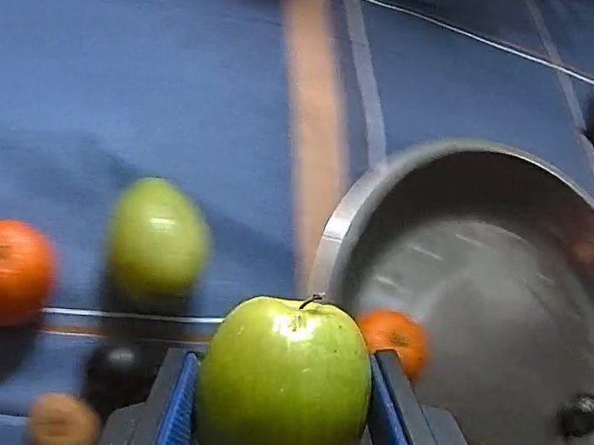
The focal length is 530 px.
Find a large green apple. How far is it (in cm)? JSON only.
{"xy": [282, 388], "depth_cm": 9.5}
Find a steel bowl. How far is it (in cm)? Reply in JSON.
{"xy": [468, 237], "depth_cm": 27.4}
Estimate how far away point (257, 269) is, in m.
0.227
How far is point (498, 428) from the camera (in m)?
0.234
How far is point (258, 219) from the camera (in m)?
0.236
